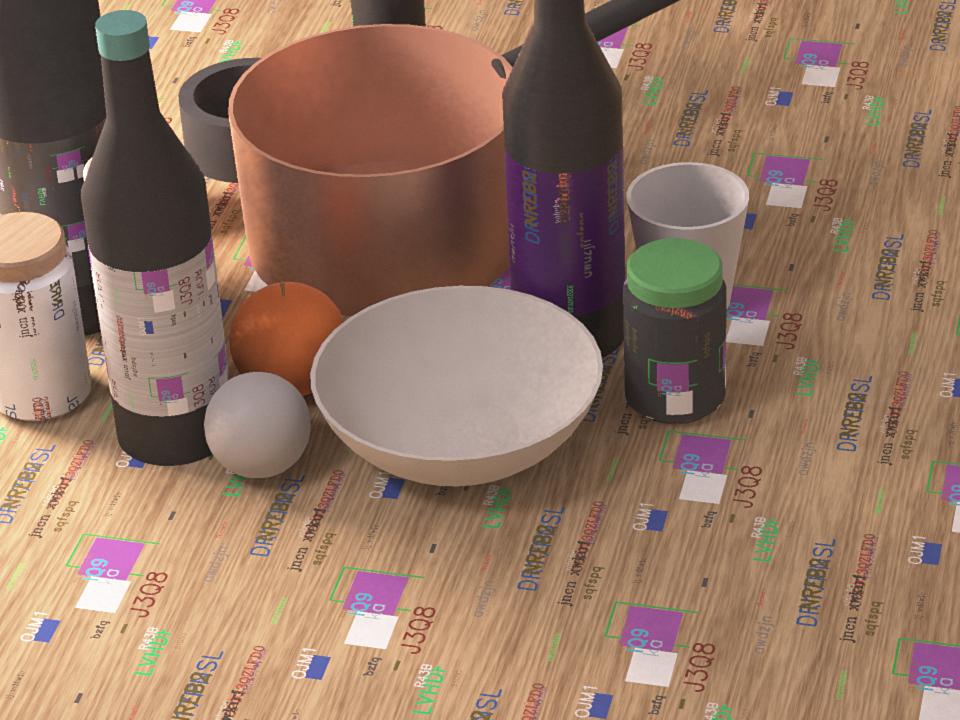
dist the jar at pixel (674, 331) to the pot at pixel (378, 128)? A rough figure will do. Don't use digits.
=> thirty-eight centimetres
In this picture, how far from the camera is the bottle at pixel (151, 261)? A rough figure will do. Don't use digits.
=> one hundred seventy-three centimetres
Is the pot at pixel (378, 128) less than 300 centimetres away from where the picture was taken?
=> yes
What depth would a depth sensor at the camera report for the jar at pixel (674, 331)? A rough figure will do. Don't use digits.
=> one hundred seventy-nine centimetres
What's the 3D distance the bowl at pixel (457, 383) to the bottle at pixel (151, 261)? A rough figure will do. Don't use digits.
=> twenty-four centimetres
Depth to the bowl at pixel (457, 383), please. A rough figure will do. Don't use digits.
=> one hundred eighty-seven centimetres
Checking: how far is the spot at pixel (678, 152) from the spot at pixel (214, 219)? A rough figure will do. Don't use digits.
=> thirty-four centimetres
